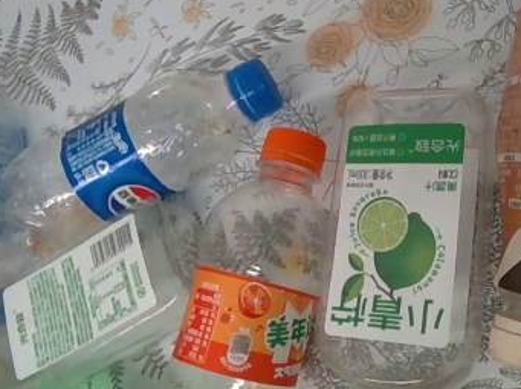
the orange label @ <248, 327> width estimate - 53 mm
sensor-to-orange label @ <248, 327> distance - 250 mm
